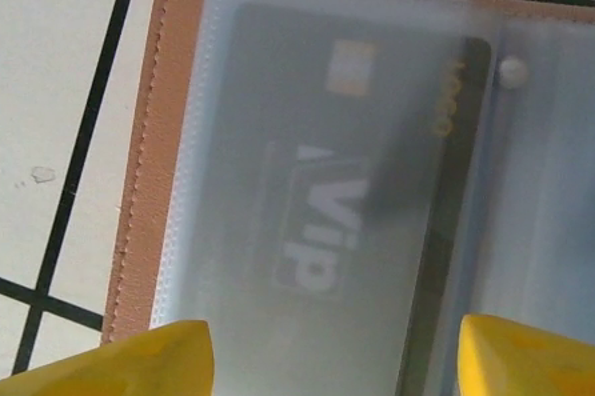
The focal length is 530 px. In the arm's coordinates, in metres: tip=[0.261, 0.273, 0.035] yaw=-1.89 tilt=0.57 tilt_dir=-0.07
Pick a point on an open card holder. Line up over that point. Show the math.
Open card holder: at (142, 174)
Going straight down, the gripper lands at: (344, 326)
Gap right in the image ≈ -0.046 m
Gap up in the image ≈ 0.033 m
Image right, in the arm's axes = (cos(yaw), sin(yaw)) = (cos(-1.89), sin(-1.89)) = (-0.314, -0.949)
Image up, in the arm's axes = (-sin(yaw), cos(yaw)) = (0.949, -0.314)
Move = gap right × image right + gap up × image up = -0.046 × (-0.314, -0.949) + 0.033 × (0.949, -0.314) = (0.046, 0.033) m
New position = tip + move = (0.261, 0.273) + (0.046, 0.033) = (0.307, 0.306) m
Distance to move = √(0.046² + 0.033²) = 0.057 m
Lined up to begin with (within 0.02 m)? 0.057 ≥ 0.02, so no
